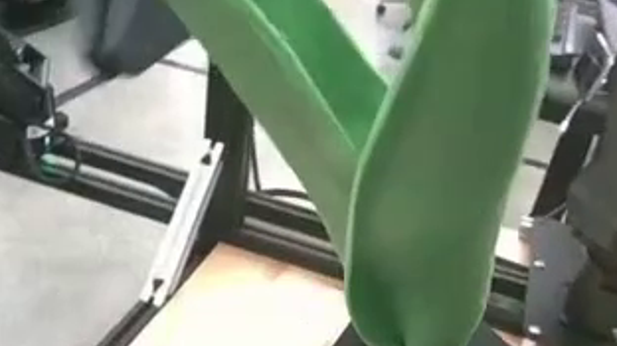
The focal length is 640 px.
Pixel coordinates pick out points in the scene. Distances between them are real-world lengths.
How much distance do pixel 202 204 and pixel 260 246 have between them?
78 mm

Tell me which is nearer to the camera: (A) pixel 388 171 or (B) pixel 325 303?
(A) pixel 388 171

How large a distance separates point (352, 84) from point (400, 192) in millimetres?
20

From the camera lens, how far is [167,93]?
2.956 meters

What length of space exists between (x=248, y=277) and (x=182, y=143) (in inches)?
80.64

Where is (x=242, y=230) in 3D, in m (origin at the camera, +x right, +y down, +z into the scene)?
(-0.064, 0.057, 0.635)

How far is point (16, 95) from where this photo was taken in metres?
0.663

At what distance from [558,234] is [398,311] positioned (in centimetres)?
63.6

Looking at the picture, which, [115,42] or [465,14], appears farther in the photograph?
[115,42]

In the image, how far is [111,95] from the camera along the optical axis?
287.6 centimetres

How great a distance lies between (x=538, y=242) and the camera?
0.658 meters

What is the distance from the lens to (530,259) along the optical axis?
2.089ft

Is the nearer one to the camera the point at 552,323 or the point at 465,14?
the point at 465,14

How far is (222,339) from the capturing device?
52.2 cm

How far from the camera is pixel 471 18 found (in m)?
0.073

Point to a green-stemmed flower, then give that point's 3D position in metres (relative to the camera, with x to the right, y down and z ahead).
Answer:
[402, 147], at (0.012, -0.003, 0.080)

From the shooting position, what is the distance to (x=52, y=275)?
182.4cm

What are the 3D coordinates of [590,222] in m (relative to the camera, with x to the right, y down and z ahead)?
(0.234, 0.041, 0.518)
